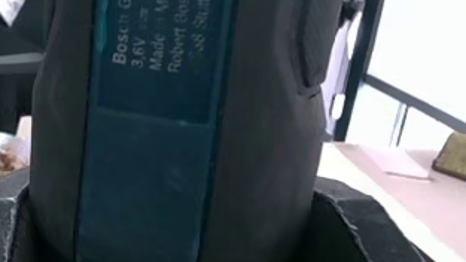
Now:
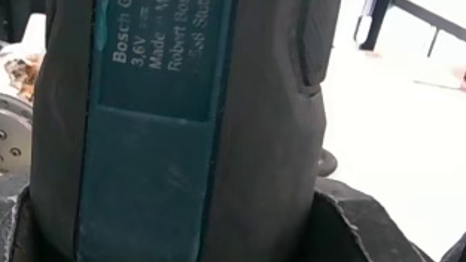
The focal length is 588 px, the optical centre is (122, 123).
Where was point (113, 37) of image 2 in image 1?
moved
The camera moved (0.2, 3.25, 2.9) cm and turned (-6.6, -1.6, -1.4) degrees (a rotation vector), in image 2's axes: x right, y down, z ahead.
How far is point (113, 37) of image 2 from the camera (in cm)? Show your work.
Same point in image 1: it moved, so can't triangulate
Depth ≈ 6.4 cm
